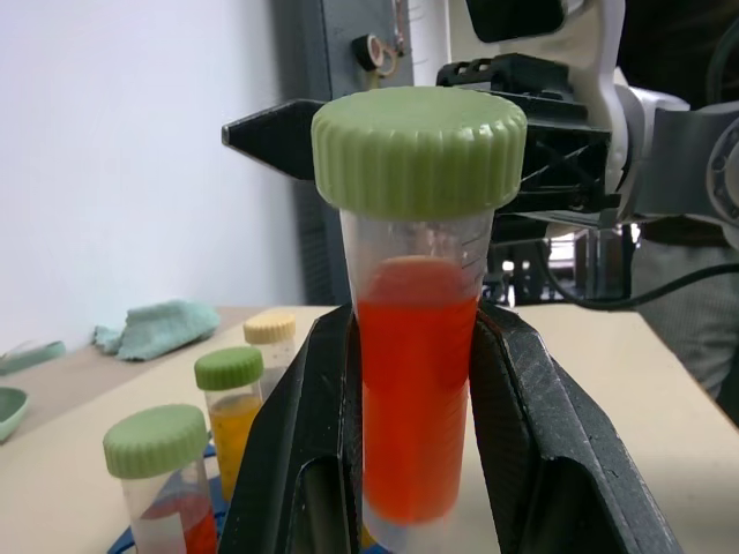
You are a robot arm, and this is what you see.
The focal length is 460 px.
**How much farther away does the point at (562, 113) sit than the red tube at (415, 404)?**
4.9 centimeters

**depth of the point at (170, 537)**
15.6 centimeters

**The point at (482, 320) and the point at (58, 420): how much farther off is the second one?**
35.3 centimeters

